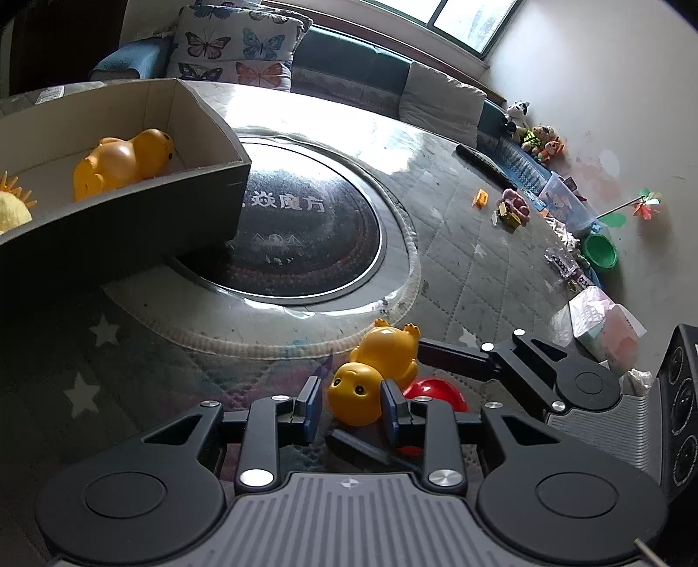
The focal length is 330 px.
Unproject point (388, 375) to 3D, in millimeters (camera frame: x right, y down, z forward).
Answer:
(19, 35, 166)

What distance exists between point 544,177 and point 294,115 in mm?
2060

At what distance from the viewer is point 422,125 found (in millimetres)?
1797

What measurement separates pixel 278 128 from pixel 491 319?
0.360m

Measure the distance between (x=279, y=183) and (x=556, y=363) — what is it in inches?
11.39

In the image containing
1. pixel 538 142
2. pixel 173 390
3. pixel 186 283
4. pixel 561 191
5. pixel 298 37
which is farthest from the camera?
pixel 538 142

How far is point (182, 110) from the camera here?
23.7 cm

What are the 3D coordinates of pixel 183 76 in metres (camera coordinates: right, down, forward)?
(-0.766, -1.055, 1.046)

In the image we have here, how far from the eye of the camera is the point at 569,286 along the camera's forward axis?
18.65 inches

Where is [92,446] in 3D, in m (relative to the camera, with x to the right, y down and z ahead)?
(-0.136, 0.073, 0.118)

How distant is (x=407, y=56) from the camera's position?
5.951 ft

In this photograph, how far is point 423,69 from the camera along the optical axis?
5.333 feet

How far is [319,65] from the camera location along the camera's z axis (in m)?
1.492

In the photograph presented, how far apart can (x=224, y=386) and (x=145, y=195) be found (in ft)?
0.384

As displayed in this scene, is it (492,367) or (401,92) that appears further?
(401,92)

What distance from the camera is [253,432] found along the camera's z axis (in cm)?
8.1

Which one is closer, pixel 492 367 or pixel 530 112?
pixel 492 367

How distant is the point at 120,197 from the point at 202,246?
8.7cm

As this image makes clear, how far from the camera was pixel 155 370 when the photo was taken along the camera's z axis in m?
0.160

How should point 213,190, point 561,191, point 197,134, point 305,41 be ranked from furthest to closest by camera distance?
point 561,191 > point 305,41 > point 197,134 > point 213,190

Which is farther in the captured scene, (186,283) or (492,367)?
(186,283)

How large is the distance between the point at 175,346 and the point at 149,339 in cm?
1.8

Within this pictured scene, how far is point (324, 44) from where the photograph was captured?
1.400 meters
